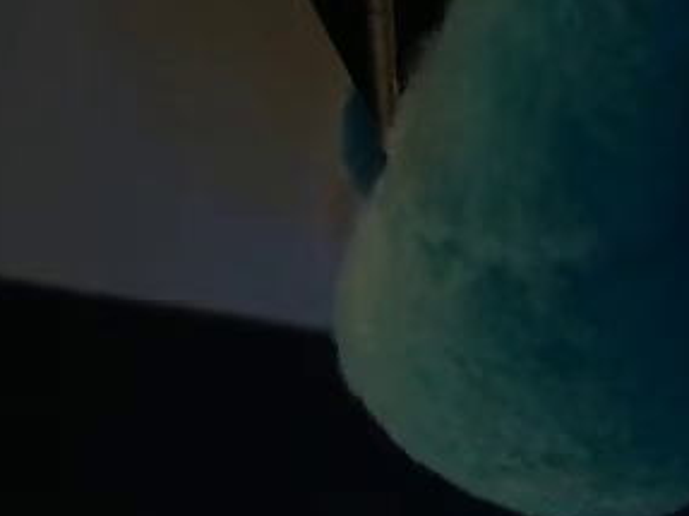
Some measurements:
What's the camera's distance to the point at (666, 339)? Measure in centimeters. 6.6 cm
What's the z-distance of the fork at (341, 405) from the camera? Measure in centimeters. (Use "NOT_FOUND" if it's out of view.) NOT_FOUND
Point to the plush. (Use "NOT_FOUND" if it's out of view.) (639, 205)
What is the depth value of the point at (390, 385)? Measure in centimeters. 7.3 cm
